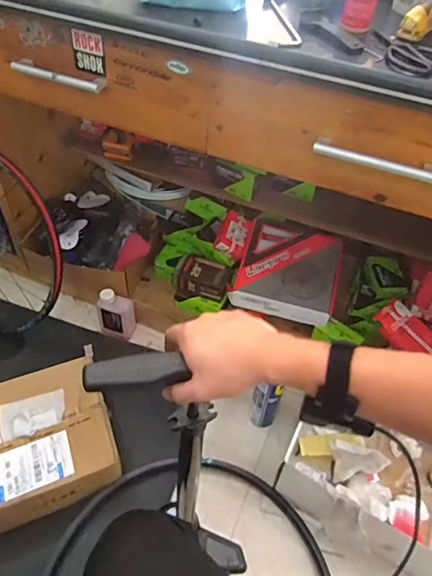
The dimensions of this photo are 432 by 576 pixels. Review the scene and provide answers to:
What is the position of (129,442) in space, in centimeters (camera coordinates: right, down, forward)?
(-20.5, 35.8, 113.7)

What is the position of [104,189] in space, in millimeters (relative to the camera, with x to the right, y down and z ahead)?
(-355, -321, 1439)

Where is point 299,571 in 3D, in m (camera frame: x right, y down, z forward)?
(0.171, 0.567, 0.991)

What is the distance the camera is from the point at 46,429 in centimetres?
102.4

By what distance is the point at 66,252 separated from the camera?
118.6 cm

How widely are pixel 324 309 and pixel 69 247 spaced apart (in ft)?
2.257

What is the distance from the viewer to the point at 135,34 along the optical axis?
69.8 cm

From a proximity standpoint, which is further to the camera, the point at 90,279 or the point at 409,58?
the point at 90,279

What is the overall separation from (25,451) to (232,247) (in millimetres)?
657

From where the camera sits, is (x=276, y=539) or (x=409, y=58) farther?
(x=276, y=539)

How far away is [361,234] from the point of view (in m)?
1.158

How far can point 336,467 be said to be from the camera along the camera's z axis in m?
1.069

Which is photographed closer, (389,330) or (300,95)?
(300,95)

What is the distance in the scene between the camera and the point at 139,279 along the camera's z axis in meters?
1.358

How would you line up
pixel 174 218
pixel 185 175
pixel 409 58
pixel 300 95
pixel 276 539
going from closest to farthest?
pixel 409 58, pixel 300 95, pixel 276 539, pixel 185 175, pixel 174 218

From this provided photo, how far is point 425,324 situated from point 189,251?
2.113 ft

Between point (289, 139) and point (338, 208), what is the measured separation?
1.605 ft

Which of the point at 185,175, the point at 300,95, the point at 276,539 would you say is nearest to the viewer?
the point at 300,95

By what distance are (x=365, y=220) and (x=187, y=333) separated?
0.826 meters

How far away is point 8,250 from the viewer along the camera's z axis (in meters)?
1.292

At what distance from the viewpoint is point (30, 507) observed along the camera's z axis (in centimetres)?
96.5

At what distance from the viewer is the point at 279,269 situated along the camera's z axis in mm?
1191

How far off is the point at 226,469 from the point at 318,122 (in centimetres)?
78.9
